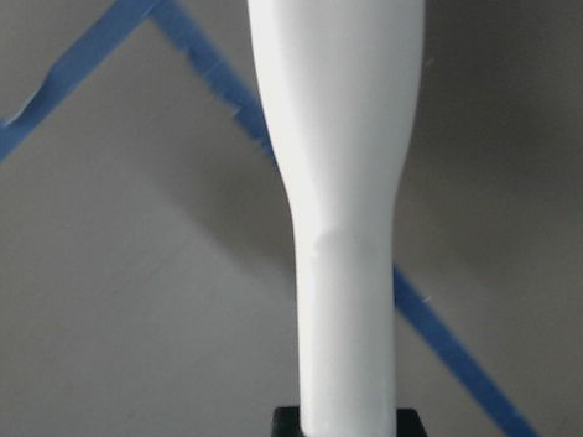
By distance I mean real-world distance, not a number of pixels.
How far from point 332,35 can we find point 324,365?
0.074 m

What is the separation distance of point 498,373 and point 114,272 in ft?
0.480

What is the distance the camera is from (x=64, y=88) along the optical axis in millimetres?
190

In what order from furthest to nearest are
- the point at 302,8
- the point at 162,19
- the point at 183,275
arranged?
the point at 183,275 > the point at 162,19 > the point at 302,8

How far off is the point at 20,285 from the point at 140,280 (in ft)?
0.143

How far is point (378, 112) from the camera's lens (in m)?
0.127

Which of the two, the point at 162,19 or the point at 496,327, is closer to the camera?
the point at 162,19

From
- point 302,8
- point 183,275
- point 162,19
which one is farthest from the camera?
point 183,275

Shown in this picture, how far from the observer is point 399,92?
0.422ft

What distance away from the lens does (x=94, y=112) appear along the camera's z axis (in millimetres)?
192

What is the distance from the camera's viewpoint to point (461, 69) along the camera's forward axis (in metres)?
0.185

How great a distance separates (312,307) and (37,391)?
14.1 centimetres

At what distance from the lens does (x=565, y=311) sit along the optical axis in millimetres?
204

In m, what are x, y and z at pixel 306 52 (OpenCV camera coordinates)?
(0.003, -0.036, 0.126)

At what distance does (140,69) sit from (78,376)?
0.382 feet

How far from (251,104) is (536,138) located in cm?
9.5

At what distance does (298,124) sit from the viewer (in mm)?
130

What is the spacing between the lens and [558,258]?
19.9cm

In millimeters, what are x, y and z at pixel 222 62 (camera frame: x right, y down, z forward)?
(-22, -50, 187)

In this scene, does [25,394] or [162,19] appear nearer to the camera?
[162,19]

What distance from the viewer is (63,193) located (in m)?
0.199

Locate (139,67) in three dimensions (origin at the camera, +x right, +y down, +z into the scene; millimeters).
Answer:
(-49, -49, 188)

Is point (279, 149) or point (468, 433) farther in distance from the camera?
point (468, 433)
